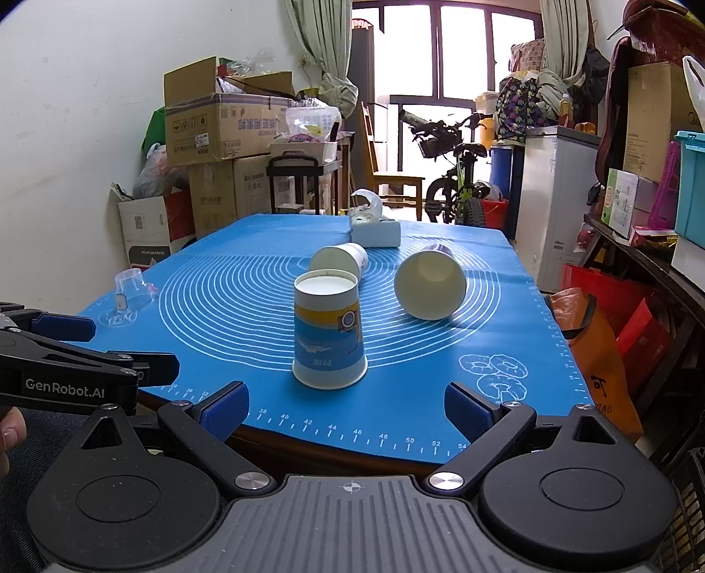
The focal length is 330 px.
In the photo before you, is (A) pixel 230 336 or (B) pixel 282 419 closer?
(B) pixel 282 419

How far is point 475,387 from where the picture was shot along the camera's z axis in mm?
266

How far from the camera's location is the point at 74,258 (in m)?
0.964

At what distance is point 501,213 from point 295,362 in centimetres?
207.5

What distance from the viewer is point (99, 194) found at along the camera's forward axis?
101.4 centimetres

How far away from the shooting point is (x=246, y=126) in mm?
946

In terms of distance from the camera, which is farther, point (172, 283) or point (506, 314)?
point (172, 283)

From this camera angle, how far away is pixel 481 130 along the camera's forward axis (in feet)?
6.705

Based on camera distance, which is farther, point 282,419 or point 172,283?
point 172,283

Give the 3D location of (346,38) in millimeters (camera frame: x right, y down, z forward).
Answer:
(-36, -1695, 1538)

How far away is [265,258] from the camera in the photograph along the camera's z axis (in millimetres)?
545

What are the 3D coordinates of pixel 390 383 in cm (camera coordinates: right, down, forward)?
(3.2, 6.2, 27.4)

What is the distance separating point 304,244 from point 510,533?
0.607 m

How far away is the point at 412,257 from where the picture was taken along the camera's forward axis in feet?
1.130

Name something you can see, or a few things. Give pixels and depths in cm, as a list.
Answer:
- blue cup (330, 331): 25.0 cm

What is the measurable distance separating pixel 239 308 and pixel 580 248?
4.468ft

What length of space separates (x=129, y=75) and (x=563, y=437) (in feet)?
5.628

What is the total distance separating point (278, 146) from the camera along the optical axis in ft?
3.262
